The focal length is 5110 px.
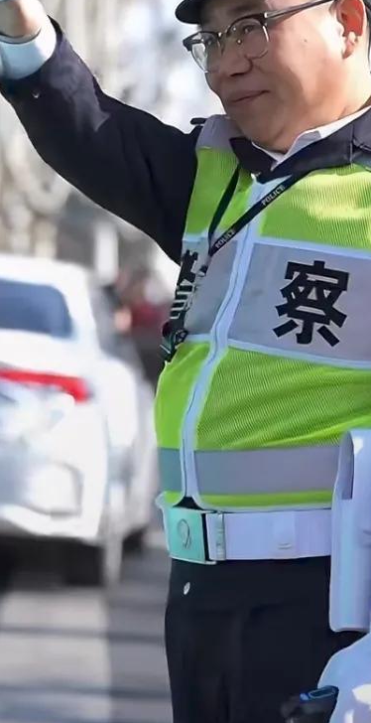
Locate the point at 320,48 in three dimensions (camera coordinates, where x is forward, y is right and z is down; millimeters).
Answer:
(6678, 177, -408)

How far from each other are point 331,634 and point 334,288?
17.3 inches

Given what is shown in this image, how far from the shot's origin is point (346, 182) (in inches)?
257

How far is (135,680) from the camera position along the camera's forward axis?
19537 mm

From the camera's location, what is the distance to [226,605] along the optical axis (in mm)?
6564

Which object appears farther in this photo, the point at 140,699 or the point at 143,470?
the point at 143,470

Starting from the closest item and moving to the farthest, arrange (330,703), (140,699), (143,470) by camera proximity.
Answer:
(330,703), (140,699), (143,470)

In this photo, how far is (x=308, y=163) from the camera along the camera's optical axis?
21.6ft

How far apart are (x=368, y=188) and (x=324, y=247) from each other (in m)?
0.11

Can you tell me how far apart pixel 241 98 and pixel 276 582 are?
2.16 ft

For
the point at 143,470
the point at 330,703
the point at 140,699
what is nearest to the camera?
the point at 330,703

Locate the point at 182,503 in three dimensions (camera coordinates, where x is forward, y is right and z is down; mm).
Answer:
(6701, -5, 185)

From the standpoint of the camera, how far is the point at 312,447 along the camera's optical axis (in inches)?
254

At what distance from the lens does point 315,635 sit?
6.48 meters

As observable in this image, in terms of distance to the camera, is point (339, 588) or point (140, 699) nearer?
point (339, 588)

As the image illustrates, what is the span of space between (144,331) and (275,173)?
109ft

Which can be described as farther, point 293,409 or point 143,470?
point 143,470

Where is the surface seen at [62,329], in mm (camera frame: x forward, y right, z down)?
(24538, -587, -154)

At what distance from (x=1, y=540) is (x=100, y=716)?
1078 centimetres

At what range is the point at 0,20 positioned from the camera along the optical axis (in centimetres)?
698

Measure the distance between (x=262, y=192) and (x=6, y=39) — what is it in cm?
53

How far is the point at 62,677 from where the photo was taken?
19353 millimetres

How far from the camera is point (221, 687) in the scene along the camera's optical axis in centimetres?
661
